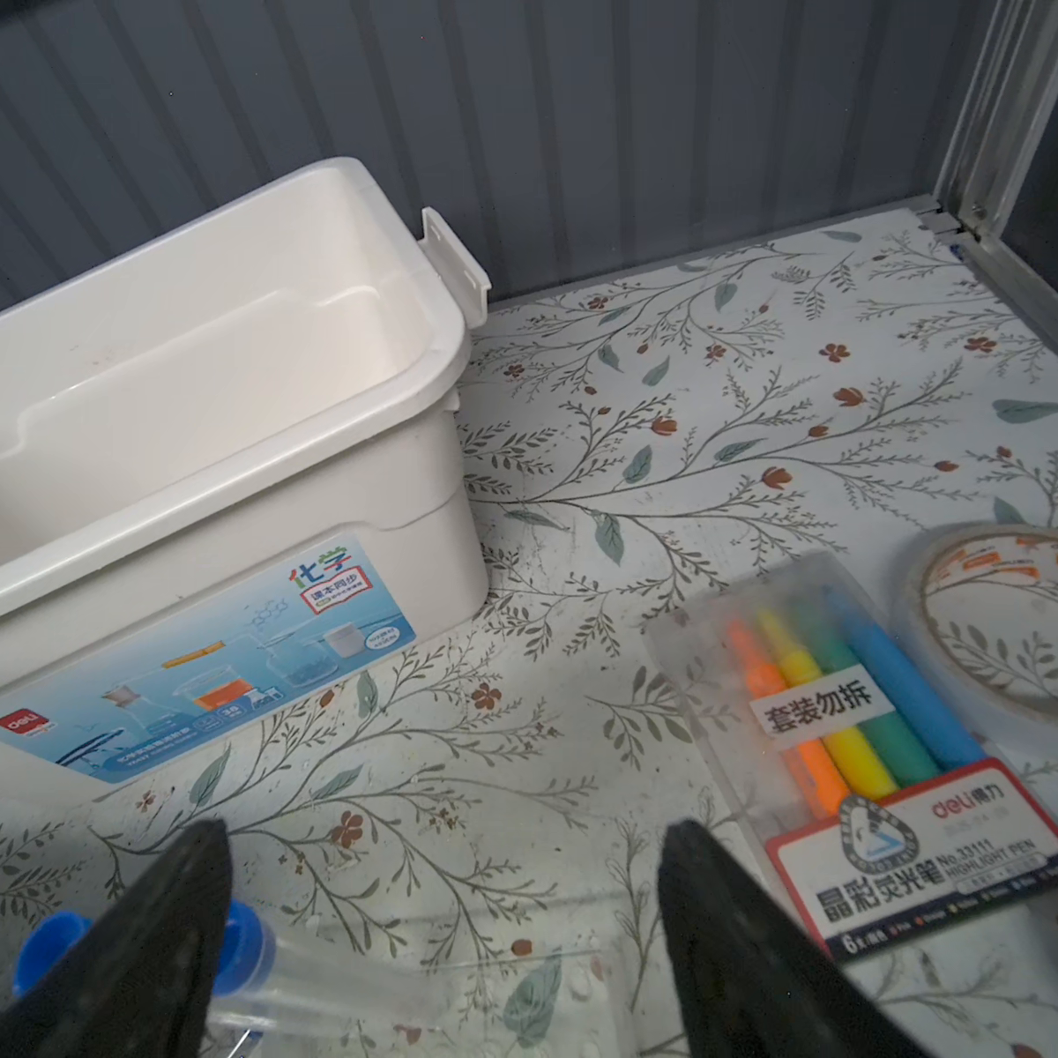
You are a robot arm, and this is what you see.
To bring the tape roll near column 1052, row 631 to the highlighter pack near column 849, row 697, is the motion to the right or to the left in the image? Left
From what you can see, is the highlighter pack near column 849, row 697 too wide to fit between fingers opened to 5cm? Yes
